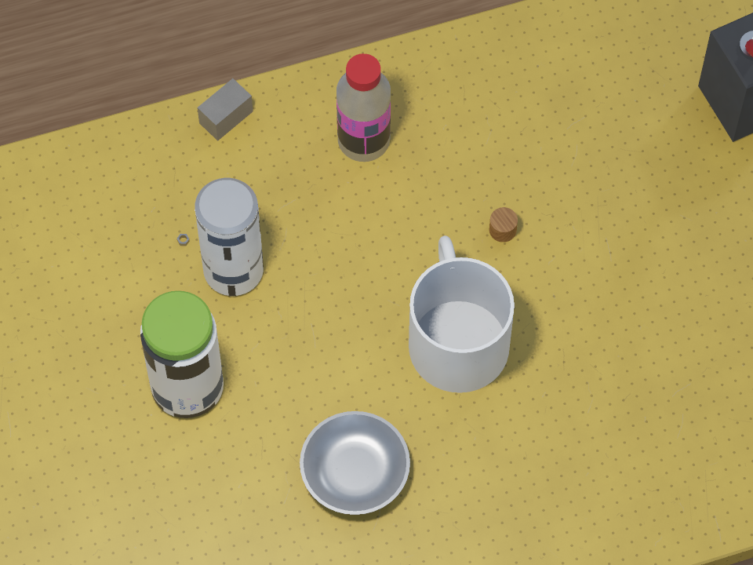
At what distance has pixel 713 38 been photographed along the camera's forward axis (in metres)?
2.372

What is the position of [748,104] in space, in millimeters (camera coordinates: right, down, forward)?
(328, -157, 2381)

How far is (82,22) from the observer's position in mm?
3474

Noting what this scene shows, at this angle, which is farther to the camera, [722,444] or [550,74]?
[550,74]

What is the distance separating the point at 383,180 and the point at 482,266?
0.174 m

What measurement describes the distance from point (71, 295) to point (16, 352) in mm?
71

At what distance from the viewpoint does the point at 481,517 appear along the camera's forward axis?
2.293m

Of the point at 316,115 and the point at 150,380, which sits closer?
the point at 150,380

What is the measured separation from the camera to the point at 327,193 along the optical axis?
95.26 inches

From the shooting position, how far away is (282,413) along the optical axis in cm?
233.2

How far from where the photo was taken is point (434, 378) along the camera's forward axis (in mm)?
2326

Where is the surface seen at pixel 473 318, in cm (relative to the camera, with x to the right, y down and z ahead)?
(8.5, 3.1, 236.5)

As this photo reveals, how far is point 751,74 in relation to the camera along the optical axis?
7.715 ft

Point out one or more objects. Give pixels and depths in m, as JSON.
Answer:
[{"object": "bowl", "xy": [354, 462], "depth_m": 2.309}, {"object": "jar", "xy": [182, 354], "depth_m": 2.204}]

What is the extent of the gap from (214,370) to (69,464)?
15.7 centimetres

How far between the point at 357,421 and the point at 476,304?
0.154 metres

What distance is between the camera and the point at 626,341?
2.360 metres
